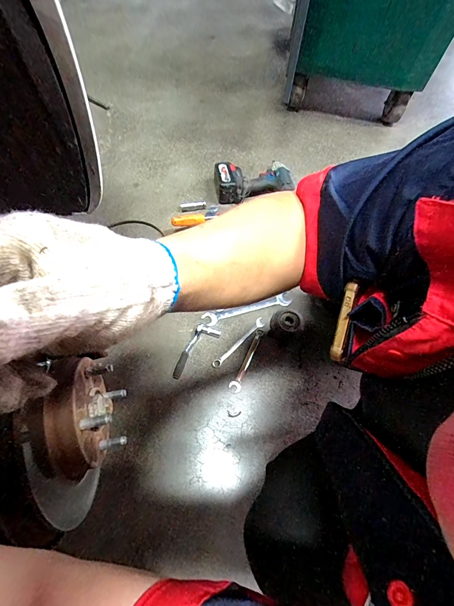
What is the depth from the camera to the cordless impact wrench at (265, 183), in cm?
101.0
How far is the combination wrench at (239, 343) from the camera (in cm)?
80.1
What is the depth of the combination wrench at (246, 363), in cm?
78.6
